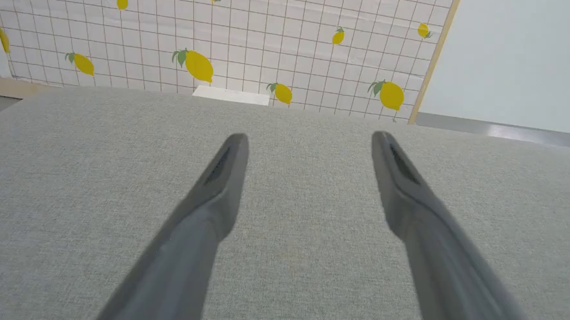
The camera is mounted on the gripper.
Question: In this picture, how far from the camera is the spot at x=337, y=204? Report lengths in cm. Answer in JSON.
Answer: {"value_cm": 29.3}

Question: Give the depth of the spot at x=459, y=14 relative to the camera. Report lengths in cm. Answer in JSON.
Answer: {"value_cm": 94.0}

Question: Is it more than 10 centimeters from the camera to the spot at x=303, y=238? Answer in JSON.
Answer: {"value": true}

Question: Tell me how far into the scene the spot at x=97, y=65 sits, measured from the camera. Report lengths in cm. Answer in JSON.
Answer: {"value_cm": 92.5}

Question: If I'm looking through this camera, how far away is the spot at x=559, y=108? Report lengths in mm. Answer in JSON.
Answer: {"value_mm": 1145}

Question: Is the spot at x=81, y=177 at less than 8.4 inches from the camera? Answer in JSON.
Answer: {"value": false}

